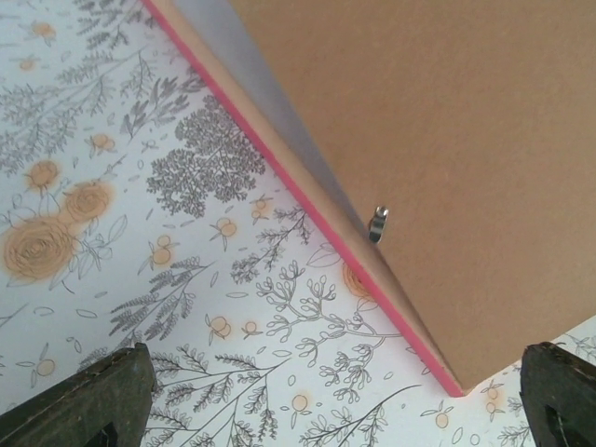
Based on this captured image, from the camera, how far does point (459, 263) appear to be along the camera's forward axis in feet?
0.788

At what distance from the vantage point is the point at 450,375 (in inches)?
9.51

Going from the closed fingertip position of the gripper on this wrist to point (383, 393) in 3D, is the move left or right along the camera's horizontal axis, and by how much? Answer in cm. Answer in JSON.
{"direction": "right", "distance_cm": 4.5}

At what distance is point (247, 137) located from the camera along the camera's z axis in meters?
0.324

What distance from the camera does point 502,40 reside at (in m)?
0.238

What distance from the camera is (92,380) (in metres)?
0.077

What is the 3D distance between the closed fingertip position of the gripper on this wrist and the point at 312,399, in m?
0.167

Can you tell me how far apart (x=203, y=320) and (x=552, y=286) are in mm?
217

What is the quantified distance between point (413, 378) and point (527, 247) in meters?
0.109

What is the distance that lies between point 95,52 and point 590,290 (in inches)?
16.12

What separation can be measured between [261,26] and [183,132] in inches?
4.13

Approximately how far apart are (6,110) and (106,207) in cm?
11.7

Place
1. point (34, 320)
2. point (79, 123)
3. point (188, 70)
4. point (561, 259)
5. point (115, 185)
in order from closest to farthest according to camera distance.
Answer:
point (561, 259) < point (34, 320) < point (115, 185) < point (79, 123) < point (188, 70)

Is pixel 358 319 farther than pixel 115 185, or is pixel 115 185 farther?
pixel 115 185

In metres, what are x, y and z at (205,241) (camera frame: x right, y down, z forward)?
(-0.063, 0.013, 0.284)

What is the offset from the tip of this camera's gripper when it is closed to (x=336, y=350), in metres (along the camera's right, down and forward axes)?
(0.016, 0.048, 0.164)

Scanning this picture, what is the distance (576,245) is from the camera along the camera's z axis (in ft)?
0.754

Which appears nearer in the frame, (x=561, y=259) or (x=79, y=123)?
(x=561, y=259)

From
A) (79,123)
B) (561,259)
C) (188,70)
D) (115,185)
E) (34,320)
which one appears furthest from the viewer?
(188,70)

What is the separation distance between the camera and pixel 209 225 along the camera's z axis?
0.289 metres

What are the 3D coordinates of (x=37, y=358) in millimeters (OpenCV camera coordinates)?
(-151, 78, 244)

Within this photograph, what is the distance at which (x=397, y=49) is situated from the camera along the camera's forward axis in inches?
9.76

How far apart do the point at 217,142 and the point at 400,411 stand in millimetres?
232

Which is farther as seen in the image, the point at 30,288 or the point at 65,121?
the point at 65,121

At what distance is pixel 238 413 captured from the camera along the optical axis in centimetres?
23.9

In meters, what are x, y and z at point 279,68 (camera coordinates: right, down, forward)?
(-0.011, -0.099, 0.258)

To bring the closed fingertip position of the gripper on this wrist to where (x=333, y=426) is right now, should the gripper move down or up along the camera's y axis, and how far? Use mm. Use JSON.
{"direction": "down", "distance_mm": 88}
